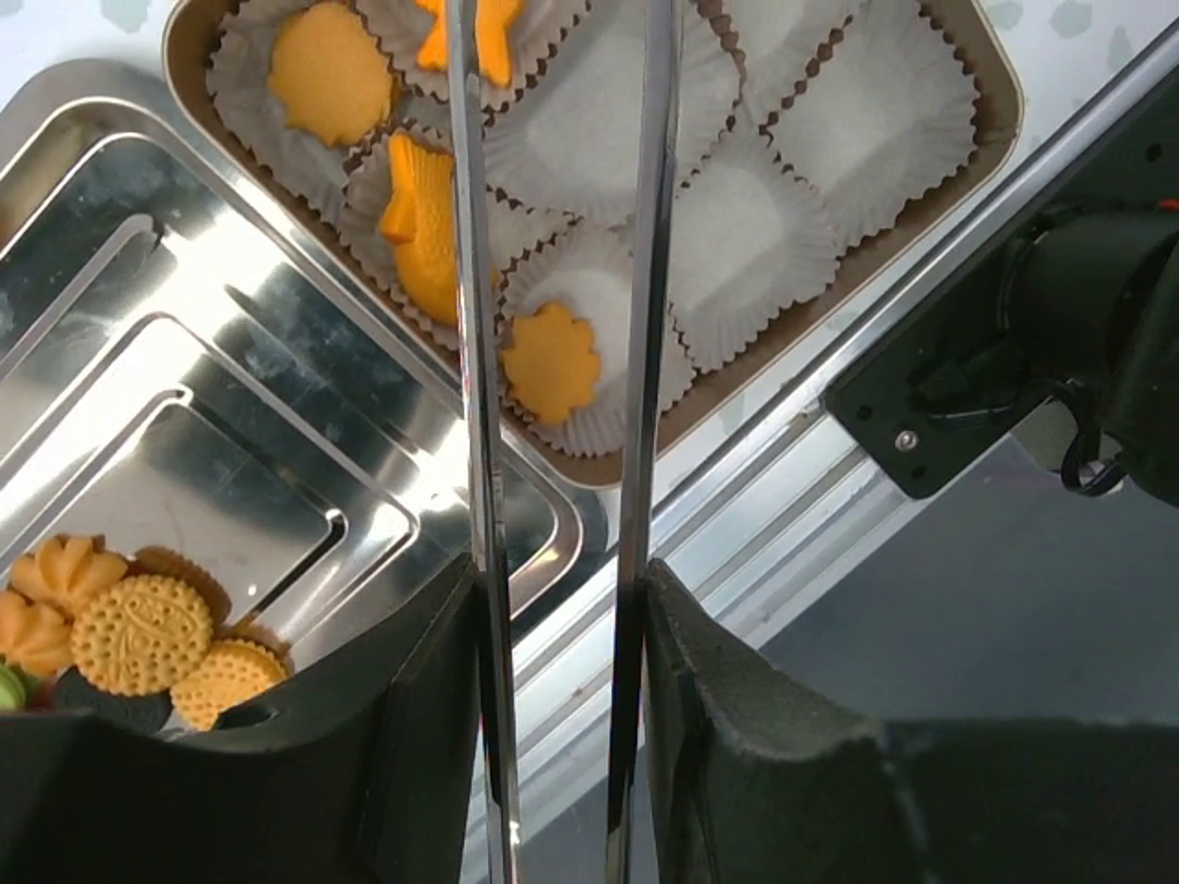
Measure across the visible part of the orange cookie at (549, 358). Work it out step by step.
Actual span ≈ 4.1 cm
Opposite edges: (539, 310), (564, 420)
Apparent span = √((564 - 539)² + (420 - 310)²) = 113 px
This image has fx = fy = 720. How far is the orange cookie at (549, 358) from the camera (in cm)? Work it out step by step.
Depth = focal length × actual span / apparent span = 720 × 4.1 / 113 = 26.1 cm
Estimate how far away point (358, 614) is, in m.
0.316
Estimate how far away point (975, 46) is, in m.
0.213
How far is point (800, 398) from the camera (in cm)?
30.1
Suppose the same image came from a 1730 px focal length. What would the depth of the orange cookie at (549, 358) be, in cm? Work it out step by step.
Depth = focal length × actual span / apparent span = 1730 × 4.1 / 113 = 62.8 cm
